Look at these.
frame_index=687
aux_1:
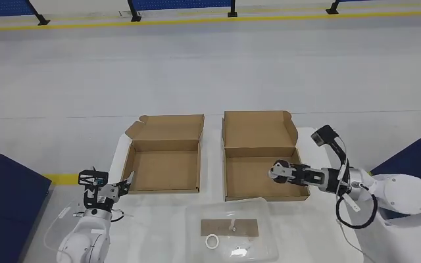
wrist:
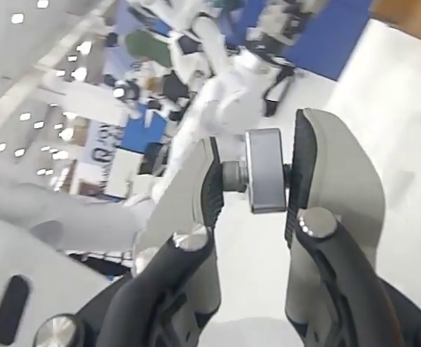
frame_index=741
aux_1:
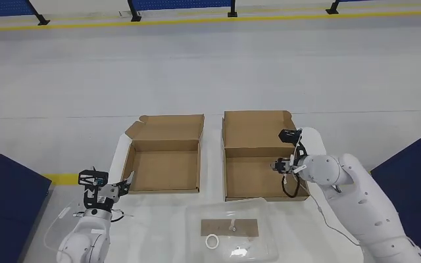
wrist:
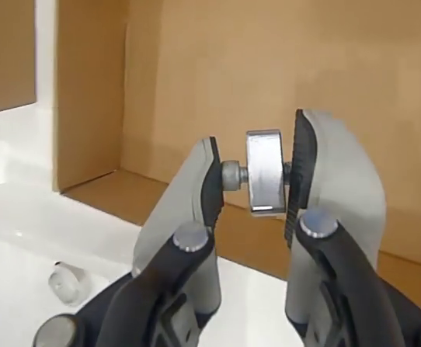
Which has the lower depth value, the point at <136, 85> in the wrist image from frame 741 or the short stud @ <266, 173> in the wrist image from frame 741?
the short stud @ <266, 173> in the wrist image from frame 741
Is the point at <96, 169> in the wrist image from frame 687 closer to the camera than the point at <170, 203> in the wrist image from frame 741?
no
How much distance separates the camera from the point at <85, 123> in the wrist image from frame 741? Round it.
approximately 12 inches
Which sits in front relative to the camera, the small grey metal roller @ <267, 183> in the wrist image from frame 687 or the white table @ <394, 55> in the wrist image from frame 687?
the small grey metal roller
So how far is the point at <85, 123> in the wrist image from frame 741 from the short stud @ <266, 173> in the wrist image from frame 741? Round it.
approximately 8 inches
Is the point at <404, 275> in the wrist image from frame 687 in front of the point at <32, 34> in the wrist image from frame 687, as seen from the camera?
yes
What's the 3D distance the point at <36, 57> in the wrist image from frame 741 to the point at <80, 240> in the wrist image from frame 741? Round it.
approximately 8 inches
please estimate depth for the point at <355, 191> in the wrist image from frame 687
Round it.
approximately 4 inches
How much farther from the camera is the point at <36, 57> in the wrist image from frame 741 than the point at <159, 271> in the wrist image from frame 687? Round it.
11 inches
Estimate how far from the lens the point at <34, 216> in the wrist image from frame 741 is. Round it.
approximately 13 inches
